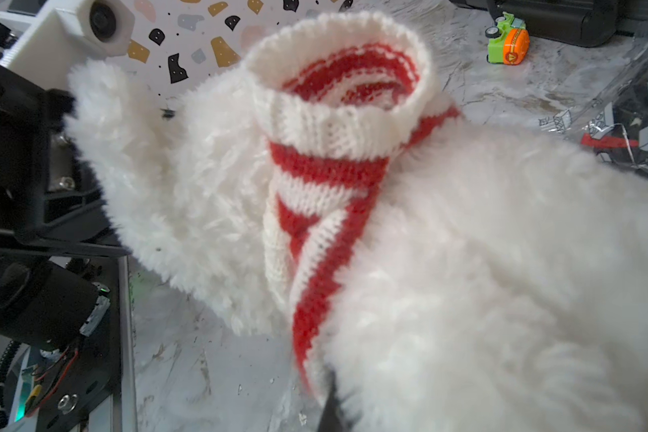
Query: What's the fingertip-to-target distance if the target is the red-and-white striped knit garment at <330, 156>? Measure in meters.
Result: 0.062 meters
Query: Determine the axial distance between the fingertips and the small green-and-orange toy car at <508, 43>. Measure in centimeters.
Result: 27.7 centimeters
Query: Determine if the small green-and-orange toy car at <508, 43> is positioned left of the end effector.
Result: no
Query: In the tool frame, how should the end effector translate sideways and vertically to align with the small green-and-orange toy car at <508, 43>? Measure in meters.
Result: right by 0.147 meters and up by 0.053 meters
